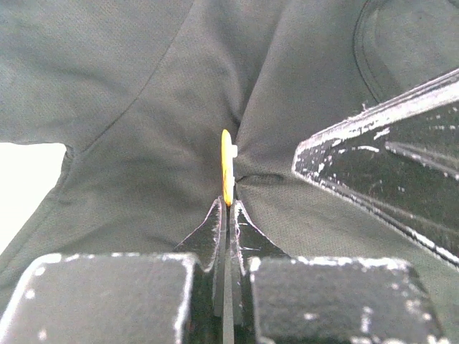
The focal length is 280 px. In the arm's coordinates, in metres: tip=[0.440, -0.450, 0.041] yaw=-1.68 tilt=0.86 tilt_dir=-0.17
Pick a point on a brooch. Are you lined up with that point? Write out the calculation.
Brooch: at (227, 167)
Going straight down, the gripper lands at: (226, 203)
Gap right in the image ≈ -0.001 m
Gap up in the image ≈ 0.021 m
Image right, in the arm's axes = (cos(yaw), sin(yaw)) = (cos(-1.68), sin(-1.68)) = (-0.109, -0.994)
Image up, in the arm's axes = (-sin(yaw), cos(yaw)) = (0.994, -0.109)
Move = gap right × image right + gap up × image up = -0.001 × (-0.109, -0.994) + 0.021 × (0.994, -0.109) = (0.021, -0.001) m
Goal = tip + move = (0.440, -0.450) + (0.021, -0.001) = (0.461, -0.451) m
Length of the move = √(0.021² + (-0.001)²) = 0.021 m
Lined up (within 0.02 m)? 0.021 ≥ 0.02, so no
